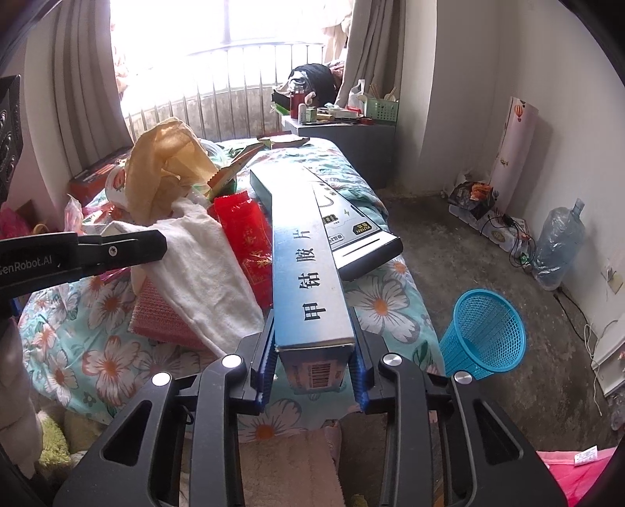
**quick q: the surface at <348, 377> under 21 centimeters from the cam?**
yes

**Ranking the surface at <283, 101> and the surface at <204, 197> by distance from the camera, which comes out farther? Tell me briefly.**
That would be the surface at <283, 101>.

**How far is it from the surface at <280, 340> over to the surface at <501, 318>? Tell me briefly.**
I get 74.6 centimeters.

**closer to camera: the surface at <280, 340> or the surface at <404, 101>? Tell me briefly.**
The surface at <280, 340>.

